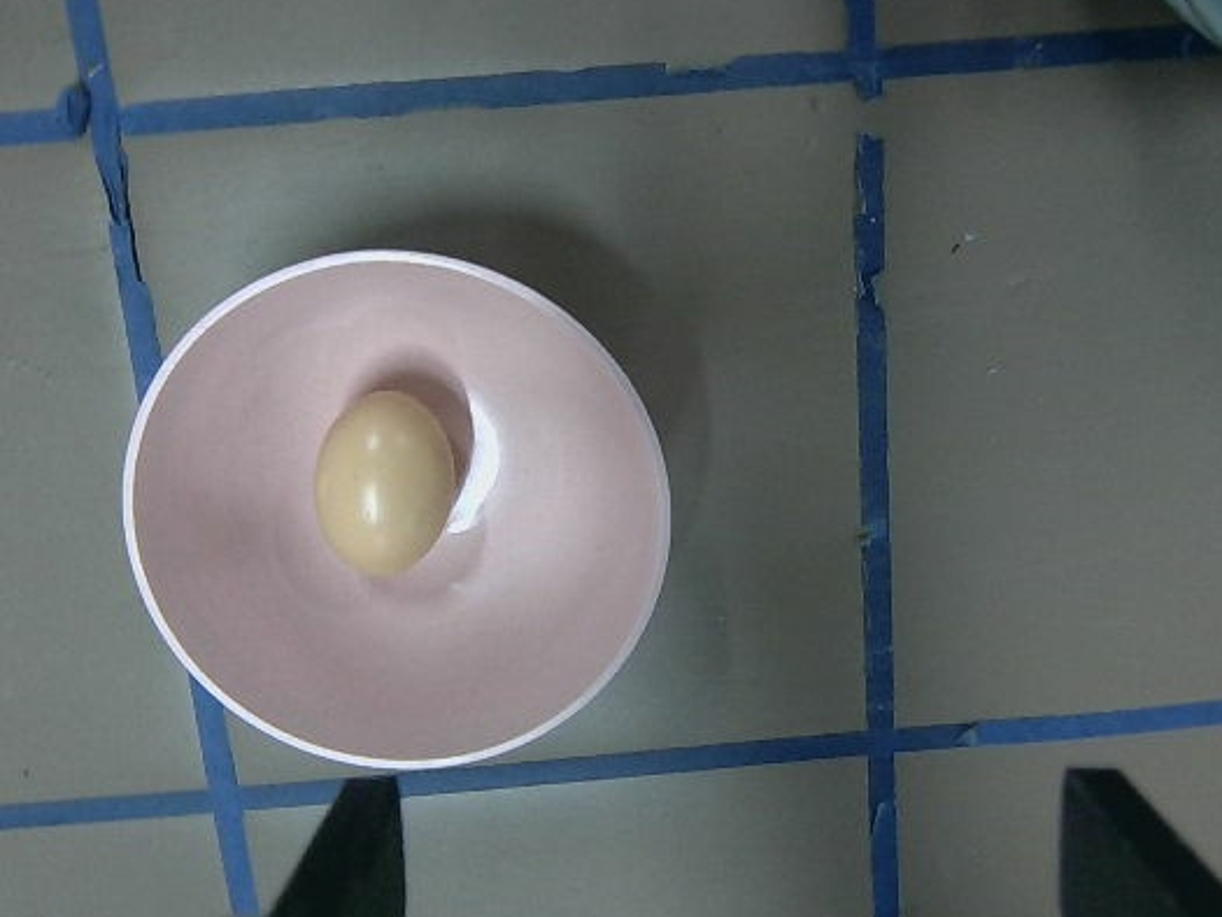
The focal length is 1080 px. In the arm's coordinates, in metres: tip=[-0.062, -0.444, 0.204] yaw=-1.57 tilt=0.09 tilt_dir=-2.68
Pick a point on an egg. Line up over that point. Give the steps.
Egg: pixel (387, 475)
Where the gripper would land: (667, 524)
Offset right in the image ≈ -0.082 m
Offset up in the image ≈ 0.010 m
Image right, in the arm's axes = (cos(yaw), sin(yaw)) = (cos(-1.57), sin(-1.57)) = (0.001, -1.000)
Image up, in the arm's axes = (-sin(yaw), cos(yaw)) = (1.000, 0.001)
Move = offset right * image right + offset up * image up = -0.082 * (0.001, -1.000) + 0.010 * (1.000, 0.001) = (0.010, 0.082) m
Goal = tip + move = (-0.062, -0.444) + (0.010, 0.082) = (-0.052, -0.362) m
Distance to move = sqrt(0.010^2 + 0.082^2) = 0.083 m
Lined up already (within 0.02 m)? 0.083 >= 0.02, so no
